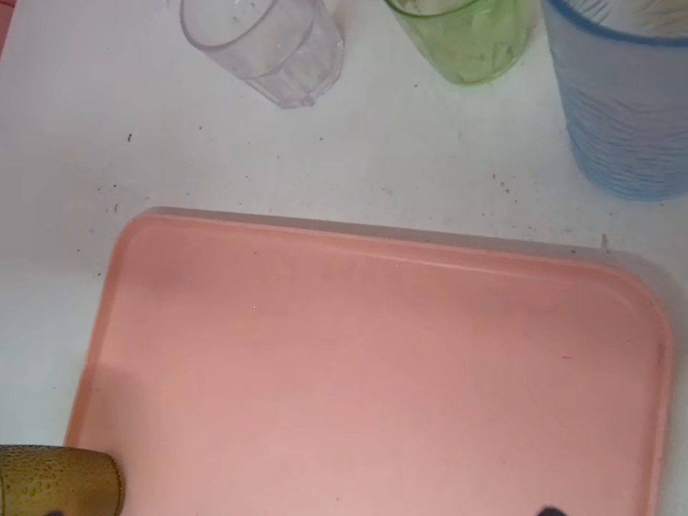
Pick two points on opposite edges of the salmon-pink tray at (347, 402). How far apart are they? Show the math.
True size ≈ 38.9 cm
Edges: (67, 438), (653, 507)
Size in the image = √((653 − 67)² + (507 − 438)²) = 590 px
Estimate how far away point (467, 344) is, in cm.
25.8
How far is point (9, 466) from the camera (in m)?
0.29
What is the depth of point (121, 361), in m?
0.39
